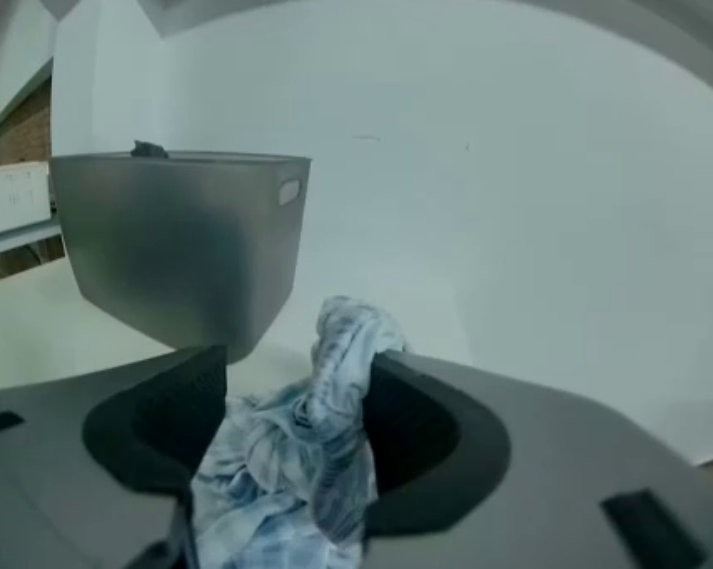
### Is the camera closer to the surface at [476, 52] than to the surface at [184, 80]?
yes

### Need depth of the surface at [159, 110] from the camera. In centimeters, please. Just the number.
42.0

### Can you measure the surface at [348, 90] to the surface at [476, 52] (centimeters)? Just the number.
23.4

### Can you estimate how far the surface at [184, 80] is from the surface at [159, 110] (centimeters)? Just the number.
12.0

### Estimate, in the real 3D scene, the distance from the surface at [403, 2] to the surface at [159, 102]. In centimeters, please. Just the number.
62.8

